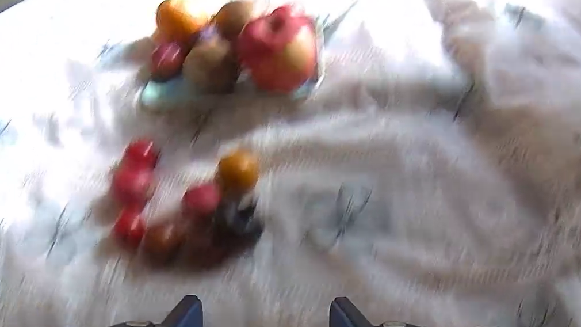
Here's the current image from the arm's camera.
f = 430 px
Question: Which 3D move takes the red fruit at (128, 229) to the apple at (275, 45), stated as camera left/right, up/down and forward/back distances?
[a] 0.13 metres to the left, 0.16 metres down, 0.00 metres forward
[b] 0.13 metres to the right, 0.16 metres up, 0.00 metres forward
[c] 0.13 metres to the right, 0.16 metres down, 0.00 metres forward
[d] 0.13 metres to the left, 0.16 metres up, 0.00 metres forward
Answer: b

Question: Can you confirm whether the apple is wider than 0.14 metres?
[a] No
[b] Yes
Answer: a

